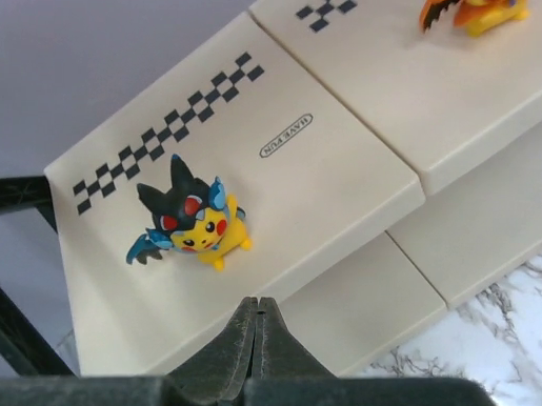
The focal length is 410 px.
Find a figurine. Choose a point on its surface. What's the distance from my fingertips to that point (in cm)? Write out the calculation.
Where the fingertips would meet: at (259, 308), depth ~ 14.9 cm
Figurine: at (478, 15), depth ~ 22.3 cm
Ahead = object depth - fingertip depth = 22.3 - 14.9 = 7.4 cm
Right of the fingertips ~ 11.6 cm
Down from the fingertips ~ -15.0 cm
Total distance = sqrt(ahead**2 + right**2 + down**2) = sqrt(7.4**2 + 11.6**2 + (-15.0)**2) = 20.4 cm
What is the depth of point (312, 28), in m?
0.31
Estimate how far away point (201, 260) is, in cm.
24.3
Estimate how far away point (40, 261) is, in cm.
49.3
